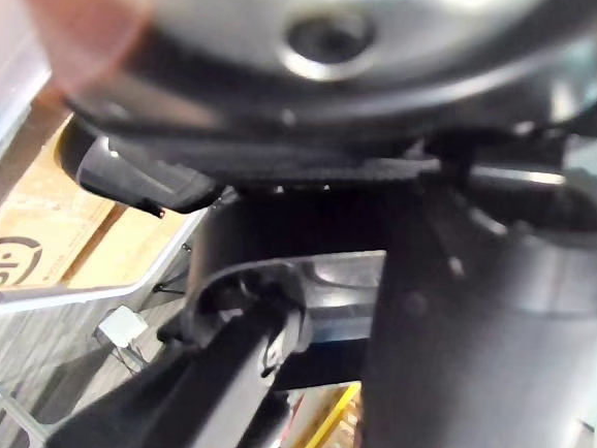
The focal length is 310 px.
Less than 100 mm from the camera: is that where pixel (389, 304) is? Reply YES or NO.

YES

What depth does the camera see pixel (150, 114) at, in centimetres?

8 cm

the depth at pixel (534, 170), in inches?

2 in

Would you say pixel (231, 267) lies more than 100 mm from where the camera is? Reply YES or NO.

NO

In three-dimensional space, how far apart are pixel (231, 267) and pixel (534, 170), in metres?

0.07 m

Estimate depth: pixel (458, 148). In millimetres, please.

62 mm

